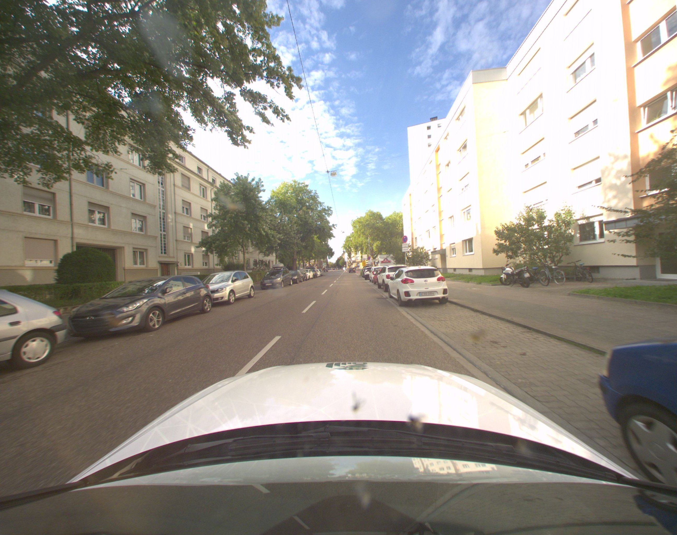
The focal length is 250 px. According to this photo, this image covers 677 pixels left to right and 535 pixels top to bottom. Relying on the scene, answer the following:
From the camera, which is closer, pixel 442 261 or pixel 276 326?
pixel 276 326

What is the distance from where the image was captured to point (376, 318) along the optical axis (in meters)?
7.33

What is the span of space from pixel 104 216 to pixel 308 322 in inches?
960

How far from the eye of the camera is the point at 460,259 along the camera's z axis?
24.1 m

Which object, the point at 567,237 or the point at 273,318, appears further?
the point at 567,237

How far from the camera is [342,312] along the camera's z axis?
858 cm

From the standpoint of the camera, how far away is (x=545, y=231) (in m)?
13.9

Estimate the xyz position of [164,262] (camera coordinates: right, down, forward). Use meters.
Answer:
(-17.73, -0.37, 25.11)

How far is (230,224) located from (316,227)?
91.4 feet

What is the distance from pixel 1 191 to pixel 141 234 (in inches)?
362

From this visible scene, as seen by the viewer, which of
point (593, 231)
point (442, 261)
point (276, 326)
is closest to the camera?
point (276, 326)

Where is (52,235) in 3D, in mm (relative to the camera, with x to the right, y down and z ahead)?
(-18317, -1892, 15936)

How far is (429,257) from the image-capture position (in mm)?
32371

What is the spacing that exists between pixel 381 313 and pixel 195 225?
3063 cm

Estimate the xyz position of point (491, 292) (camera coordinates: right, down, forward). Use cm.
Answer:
(656, 115, 1121)

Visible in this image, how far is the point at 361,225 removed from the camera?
71978 mm

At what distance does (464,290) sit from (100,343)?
1343 centimetres

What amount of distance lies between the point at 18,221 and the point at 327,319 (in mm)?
19673

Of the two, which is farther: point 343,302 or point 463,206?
point 463,206

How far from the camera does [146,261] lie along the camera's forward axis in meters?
23.4

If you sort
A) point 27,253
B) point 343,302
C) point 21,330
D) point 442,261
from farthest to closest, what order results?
point 442,261
point 27,253
point 343,302
point 21,330

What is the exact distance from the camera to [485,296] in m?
9.98

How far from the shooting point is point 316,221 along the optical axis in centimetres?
4426
